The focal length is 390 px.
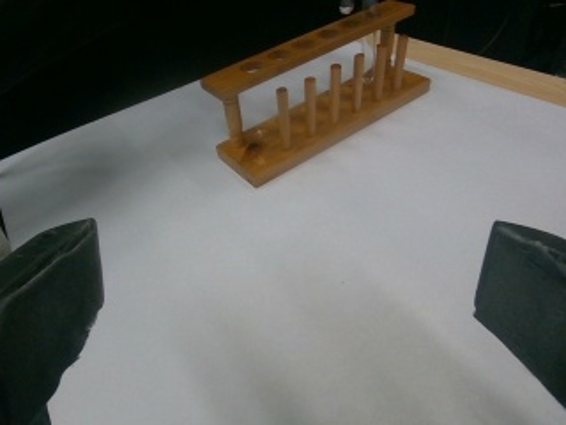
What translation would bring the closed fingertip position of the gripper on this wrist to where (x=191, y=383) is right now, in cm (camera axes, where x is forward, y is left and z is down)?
(11.0, 5.3, 9.5)

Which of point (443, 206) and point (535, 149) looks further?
point (535, 149)

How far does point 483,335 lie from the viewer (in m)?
0.234

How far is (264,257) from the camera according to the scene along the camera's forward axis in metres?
0.289

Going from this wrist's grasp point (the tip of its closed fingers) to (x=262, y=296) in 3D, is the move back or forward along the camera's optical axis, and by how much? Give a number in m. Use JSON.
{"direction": "forward", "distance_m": 0.151}

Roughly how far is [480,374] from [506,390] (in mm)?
13

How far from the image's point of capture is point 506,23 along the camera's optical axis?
136.3 centimetres

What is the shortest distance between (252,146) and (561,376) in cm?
32.2

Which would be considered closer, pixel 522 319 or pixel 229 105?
pixel 522 319

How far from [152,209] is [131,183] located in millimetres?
53

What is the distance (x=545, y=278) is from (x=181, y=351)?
21.3cm

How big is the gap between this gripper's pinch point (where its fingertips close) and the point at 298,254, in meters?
0.178

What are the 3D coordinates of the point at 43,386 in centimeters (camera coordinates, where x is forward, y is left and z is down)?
(6.4, 4.2, 3.1)

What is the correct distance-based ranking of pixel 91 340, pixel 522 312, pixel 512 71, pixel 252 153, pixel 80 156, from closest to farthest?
pixel 522 312
pixel 91 340
pixel 252 153
pixel 80 156
pixel 512 71

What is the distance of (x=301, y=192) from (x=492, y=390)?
0.634ft

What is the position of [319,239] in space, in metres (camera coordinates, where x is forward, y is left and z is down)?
(0.297, -0.027, 0.021)

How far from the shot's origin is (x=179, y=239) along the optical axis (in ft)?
1.013

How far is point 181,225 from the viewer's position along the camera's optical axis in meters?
0.320

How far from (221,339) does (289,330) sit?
0.043 metres

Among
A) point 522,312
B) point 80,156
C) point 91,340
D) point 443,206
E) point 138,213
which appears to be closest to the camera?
point 522,312

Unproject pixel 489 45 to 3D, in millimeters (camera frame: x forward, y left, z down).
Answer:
(1403, -715, -585)

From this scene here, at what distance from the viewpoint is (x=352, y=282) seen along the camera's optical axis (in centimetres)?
26.7

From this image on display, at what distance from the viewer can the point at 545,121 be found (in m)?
0.382

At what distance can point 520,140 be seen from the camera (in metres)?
0.365

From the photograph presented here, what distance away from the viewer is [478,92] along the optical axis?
431 mm

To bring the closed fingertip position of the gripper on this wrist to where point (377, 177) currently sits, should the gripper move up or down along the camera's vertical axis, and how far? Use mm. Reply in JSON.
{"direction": "up", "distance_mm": 37}
